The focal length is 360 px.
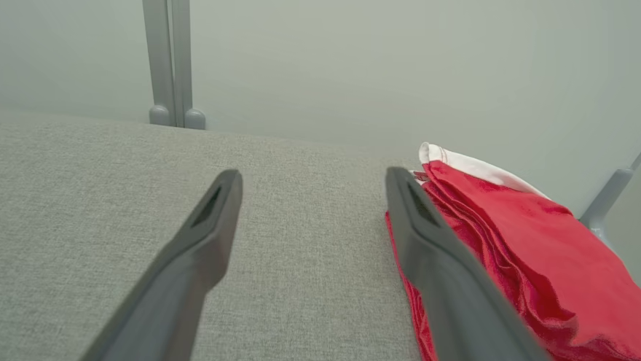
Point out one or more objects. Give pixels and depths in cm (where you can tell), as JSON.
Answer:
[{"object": "slanted metal frame leg", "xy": [607, 195], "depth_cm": 83.5}, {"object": "garment", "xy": [555, 283]}]

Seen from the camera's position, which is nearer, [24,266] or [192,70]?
[24,266]

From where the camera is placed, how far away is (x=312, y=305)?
0.811ft

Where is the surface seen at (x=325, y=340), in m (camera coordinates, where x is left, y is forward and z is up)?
(-0.003, 0.231, -0.098)

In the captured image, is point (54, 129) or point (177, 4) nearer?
point (54, 129)

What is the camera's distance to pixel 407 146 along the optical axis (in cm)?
75.1

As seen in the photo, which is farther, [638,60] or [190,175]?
[638,60]

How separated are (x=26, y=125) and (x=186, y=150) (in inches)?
6.89

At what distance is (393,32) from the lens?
2.002ft

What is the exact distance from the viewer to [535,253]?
0.215m

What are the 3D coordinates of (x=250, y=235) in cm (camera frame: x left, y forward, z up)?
(5.5, 28.3, -4.3)

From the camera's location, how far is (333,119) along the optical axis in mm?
708

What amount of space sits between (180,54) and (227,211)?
621 mm

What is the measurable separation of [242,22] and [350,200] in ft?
1.343

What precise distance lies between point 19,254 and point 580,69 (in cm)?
84.6

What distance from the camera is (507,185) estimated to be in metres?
0.304

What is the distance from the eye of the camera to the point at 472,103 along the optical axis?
700 millimetres

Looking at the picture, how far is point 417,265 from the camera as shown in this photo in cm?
9.0
